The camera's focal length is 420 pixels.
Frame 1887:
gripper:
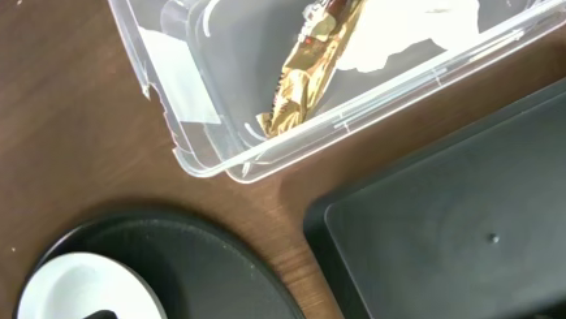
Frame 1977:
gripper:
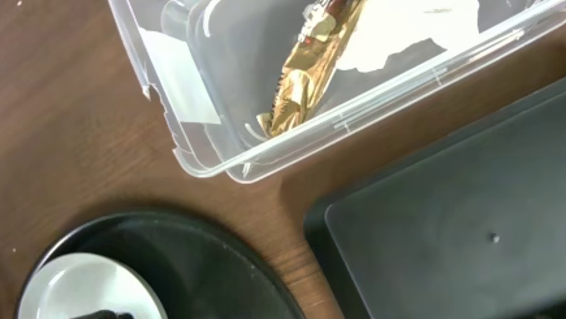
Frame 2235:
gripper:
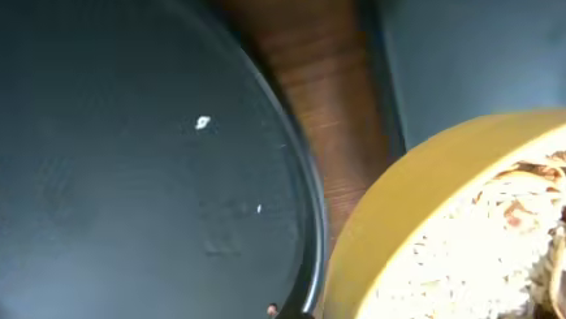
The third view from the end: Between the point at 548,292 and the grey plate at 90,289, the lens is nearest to the point at 548,292.
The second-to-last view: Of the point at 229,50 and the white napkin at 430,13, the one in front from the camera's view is the white napkin at 430,13.
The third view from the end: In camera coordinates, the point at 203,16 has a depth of 41.1 centimeters.
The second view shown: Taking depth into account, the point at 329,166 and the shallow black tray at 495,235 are 15.0 centimeters apart.
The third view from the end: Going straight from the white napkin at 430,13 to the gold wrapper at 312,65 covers 9.9 centimeters.
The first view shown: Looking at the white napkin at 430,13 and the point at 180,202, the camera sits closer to the white napkin at 430,13.
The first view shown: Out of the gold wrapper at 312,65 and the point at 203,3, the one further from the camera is the point at 203,3.
